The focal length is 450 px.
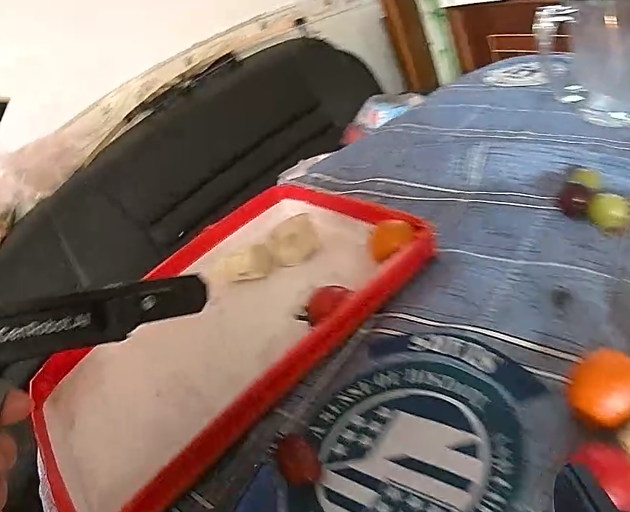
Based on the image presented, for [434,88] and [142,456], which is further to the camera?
[434,88]

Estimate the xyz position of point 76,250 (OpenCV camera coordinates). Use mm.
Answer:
(-565, -40, 951)

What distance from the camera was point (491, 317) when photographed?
0.24 meters

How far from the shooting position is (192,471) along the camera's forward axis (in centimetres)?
21.2

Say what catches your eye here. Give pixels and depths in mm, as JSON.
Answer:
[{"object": "red-rimmed white tray", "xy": [254, 401], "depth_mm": 227}]

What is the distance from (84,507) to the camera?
9.00 inches

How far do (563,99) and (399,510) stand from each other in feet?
1.43

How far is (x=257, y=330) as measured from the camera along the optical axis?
31.1 cm

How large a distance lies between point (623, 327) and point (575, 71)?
335mm

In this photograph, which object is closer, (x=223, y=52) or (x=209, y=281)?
(x=209, y=281)

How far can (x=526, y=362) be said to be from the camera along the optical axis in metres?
0.21

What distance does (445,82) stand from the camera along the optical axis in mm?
1599

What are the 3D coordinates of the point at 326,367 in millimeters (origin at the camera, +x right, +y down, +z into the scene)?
(6, 66, 262)

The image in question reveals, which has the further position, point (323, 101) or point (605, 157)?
point (323, 101)

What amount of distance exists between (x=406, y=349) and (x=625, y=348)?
12.2 cm

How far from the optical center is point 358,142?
55.5 centimetres

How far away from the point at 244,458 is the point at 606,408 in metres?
0.19

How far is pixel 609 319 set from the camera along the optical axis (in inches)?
8.08
